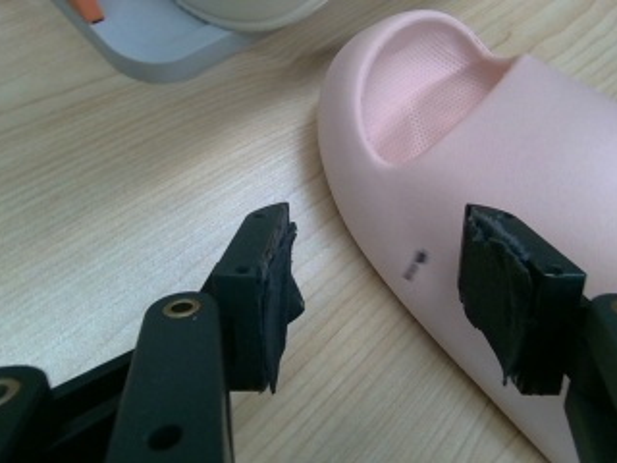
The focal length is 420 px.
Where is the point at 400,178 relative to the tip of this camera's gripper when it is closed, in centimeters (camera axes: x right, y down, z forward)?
(1.5, -2.1, 3.6)

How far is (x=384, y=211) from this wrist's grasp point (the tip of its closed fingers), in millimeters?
44

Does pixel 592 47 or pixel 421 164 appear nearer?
pixel 421 164

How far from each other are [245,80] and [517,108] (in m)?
0.116

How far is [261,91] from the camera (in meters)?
0.192

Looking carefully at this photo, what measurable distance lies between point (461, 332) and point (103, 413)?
11.6 cm

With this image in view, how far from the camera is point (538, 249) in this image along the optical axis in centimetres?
7.8

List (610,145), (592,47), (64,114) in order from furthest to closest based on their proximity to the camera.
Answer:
(592,47) → (64,114) → (610,145)

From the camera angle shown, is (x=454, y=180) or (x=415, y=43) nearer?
(x=454, y=180)

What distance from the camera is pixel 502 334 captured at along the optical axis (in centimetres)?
8.3

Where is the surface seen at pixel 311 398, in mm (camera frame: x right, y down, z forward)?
(1, 60, 150)

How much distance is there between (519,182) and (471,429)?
0.317 feet

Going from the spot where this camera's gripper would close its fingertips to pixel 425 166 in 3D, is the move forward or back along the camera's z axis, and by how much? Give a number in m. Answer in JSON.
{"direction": "forward", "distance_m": 0.032}

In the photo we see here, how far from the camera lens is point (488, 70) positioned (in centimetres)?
17.8

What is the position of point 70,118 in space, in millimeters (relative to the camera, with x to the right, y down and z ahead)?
(-92, -44, 168)

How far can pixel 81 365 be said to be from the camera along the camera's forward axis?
0.139 meters

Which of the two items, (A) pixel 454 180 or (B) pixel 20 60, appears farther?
(B) pixel 20 60

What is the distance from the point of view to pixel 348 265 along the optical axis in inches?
6.75

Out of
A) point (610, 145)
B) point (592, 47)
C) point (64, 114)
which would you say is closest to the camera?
point (610, 145)

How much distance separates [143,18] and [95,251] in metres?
0.100

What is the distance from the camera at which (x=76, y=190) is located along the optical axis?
0.158 meters

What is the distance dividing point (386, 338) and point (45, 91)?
0.165m

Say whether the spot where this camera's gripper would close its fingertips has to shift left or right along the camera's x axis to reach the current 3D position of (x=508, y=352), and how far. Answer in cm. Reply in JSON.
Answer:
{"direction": "right", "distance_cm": 2.3}

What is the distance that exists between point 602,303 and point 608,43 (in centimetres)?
29.0

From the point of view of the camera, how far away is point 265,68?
0.646 feet

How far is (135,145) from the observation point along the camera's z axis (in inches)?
6.67

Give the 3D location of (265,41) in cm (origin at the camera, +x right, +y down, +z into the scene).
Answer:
(-2.1, -9.1, 20.3)
